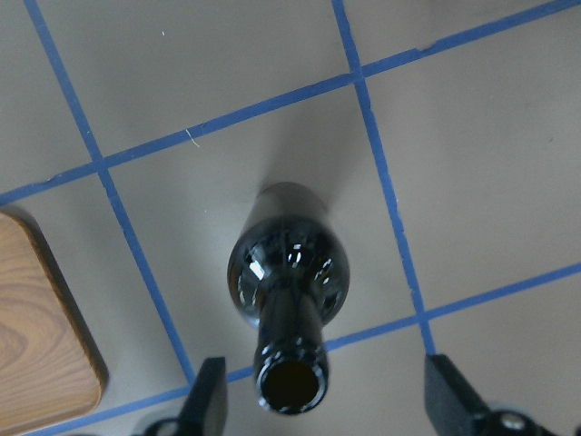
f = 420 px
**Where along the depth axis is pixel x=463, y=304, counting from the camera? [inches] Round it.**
16 inches

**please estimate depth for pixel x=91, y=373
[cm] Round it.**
42 centimeters

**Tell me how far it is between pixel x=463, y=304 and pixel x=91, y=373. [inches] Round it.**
15 inches

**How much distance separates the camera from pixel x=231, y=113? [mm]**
369 millimeters

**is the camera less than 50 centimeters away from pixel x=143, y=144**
yes

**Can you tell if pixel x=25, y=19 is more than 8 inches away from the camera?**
yes

